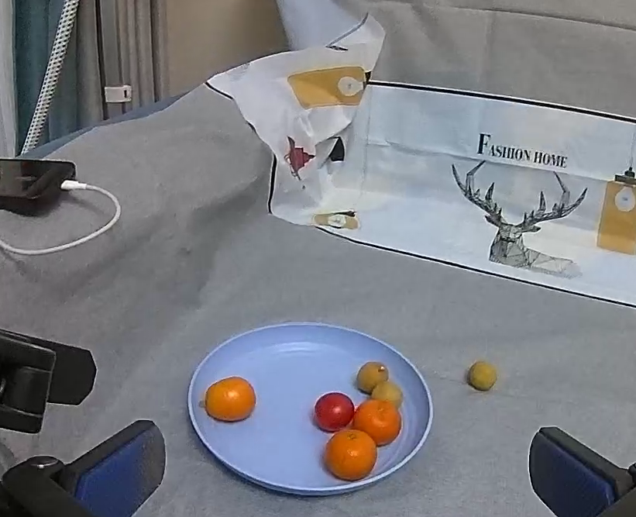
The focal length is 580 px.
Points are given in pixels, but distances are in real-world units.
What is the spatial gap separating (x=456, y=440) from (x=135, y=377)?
27.9cm

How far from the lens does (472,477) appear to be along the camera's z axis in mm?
406

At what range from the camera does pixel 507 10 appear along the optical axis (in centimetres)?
70.6

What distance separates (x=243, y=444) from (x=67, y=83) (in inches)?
31.77

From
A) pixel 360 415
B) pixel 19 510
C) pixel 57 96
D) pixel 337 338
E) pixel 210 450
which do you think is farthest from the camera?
pixel 57 96

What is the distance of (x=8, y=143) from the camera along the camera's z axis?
109.8 cm

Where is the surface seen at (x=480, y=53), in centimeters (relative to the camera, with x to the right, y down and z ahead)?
(21.7, -28.0, 73.3)

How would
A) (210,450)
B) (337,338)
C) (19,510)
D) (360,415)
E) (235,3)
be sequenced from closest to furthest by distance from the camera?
(19,510)
(210,450)
(360,415)
(337,338)
(235,3)

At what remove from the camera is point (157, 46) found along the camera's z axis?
1137 millimetres

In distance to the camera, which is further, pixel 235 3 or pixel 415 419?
pixel 235 3

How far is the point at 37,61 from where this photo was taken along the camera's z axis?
96.1 cm

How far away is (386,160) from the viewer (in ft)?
2.704

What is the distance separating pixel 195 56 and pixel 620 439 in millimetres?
1054

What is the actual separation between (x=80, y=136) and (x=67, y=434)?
0.292 metres

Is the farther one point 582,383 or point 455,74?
point 455,74

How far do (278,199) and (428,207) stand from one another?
0.689 ft

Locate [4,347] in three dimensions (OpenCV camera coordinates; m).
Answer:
(-0.070, 0.019, 0.114)

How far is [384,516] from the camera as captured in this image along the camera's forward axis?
0.373 m

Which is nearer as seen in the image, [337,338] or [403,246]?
[337,338]

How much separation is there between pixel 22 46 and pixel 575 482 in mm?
1162

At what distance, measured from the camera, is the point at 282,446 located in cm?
42.5

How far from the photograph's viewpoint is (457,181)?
0.793 meters

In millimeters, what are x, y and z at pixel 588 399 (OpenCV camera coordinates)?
(247, 127, 480)
